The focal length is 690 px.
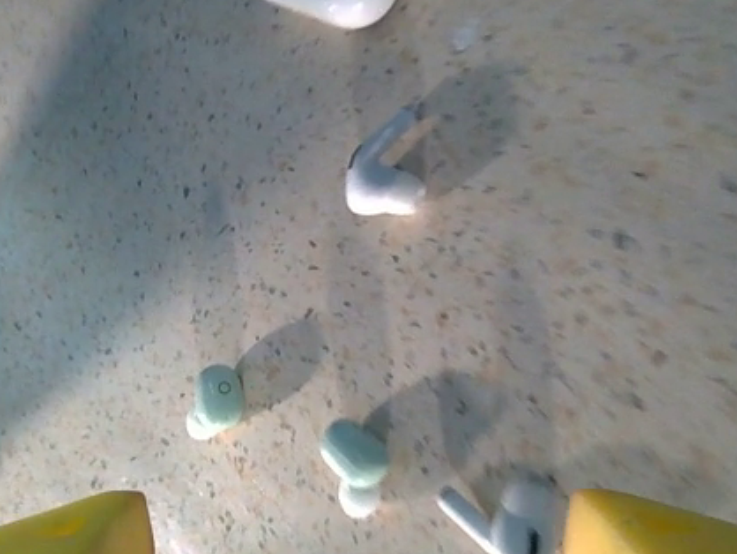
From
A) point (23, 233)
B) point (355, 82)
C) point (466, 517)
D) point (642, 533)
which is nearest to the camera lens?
point (642, 533)

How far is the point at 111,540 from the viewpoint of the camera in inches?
3.10

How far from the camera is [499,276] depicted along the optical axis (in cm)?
18.6

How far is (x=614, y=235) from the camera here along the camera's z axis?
0.558 ft

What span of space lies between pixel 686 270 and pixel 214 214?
0.155 meters

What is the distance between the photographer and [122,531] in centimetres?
8.2

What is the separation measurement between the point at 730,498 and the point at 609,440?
2.8 cm

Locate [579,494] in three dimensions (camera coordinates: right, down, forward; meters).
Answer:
(0.027, 0.028, 0.090)

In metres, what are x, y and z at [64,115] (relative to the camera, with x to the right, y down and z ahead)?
(-0.135, -0.072, 0.300)

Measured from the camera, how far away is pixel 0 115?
13.02 inches

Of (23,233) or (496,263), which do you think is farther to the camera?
(23,233)

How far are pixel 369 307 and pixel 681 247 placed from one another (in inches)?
3.43

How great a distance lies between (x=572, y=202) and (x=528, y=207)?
12 millimetres

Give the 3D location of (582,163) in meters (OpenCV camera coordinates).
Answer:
(0.054, -0.029, 0.175)

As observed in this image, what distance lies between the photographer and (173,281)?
0.839ft

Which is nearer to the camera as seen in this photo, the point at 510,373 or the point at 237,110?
the point at 510,373

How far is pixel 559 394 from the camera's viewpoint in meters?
0.176

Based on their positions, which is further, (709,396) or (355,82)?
(355,82)

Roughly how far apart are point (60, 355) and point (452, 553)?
191 mm

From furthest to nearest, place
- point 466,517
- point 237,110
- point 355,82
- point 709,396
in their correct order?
1. point 237,110
2. point 355,82
3. point 466,517
4. point 709,396

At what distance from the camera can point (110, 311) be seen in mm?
275

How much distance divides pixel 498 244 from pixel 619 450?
6.0 centimetres

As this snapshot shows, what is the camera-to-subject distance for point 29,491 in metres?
0.301
